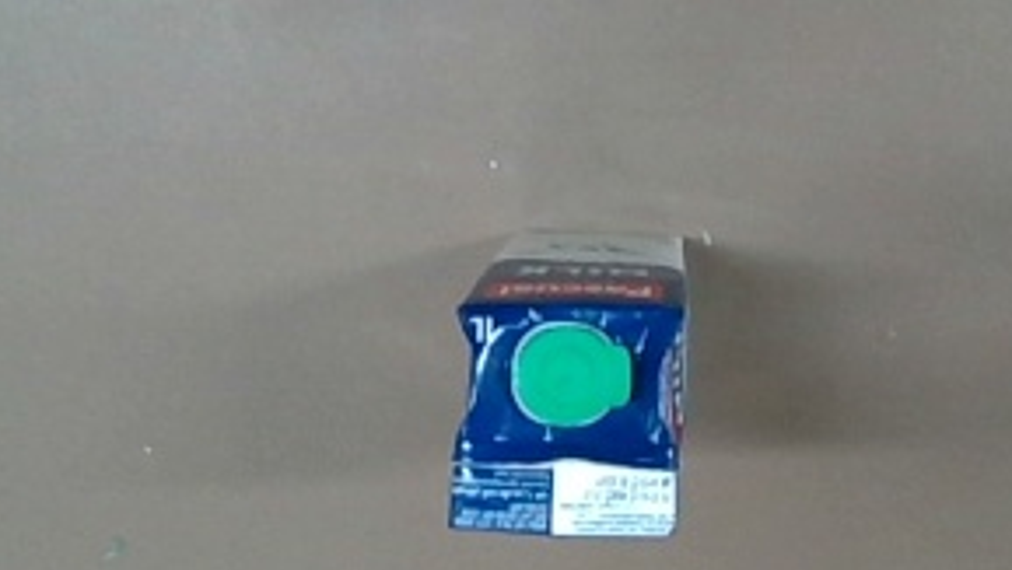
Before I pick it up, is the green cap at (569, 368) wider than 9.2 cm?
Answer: no
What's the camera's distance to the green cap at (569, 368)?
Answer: 42.1 cm
